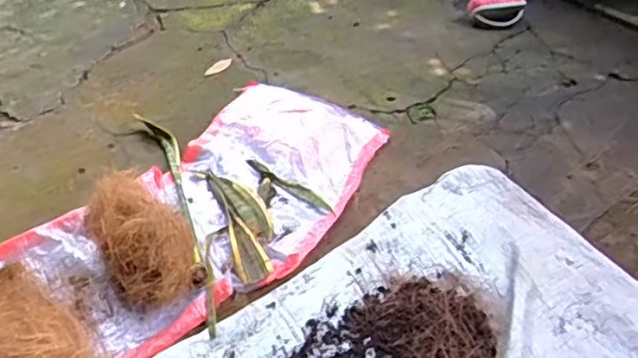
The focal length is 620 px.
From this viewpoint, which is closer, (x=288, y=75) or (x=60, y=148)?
(x=60, y=148)

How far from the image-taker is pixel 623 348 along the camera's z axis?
30.95 inches

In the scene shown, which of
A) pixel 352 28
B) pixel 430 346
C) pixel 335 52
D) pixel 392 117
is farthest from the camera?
pixel 352 28

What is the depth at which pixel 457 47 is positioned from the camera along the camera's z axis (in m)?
1.384

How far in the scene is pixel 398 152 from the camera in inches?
43.74

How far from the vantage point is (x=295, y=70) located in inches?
50.90

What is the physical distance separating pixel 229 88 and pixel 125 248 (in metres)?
0.542

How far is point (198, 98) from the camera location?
1.236 metres

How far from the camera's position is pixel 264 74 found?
129.6cm

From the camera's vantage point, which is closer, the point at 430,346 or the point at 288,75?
the point at 430,346

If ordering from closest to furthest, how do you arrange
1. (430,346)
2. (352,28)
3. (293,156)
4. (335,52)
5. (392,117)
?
(430,346) < (293,156) < (392,117) < (335,52) < (352,28)

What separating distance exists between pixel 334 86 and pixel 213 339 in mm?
626

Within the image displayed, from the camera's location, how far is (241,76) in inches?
51.14

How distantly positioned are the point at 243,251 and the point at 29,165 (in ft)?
1.484

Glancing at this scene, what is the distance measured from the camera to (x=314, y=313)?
82.0 centimetres

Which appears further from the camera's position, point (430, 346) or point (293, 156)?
point (293, 156)

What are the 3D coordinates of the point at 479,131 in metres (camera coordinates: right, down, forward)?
(0.299, -0.089, 1.159)

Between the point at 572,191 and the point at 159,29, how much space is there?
977 mm

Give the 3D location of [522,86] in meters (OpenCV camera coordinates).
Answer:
(0.416, -0.190, 1.271)

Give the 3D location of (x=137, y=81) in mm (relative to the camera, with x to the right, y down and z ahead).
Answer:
(-376, -202, 1290)

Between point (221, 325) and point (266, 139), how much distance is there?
38.8 centimetres

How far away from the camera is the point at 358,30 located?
4.817 ft

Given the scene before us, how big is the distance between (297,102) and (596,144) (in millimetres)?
548
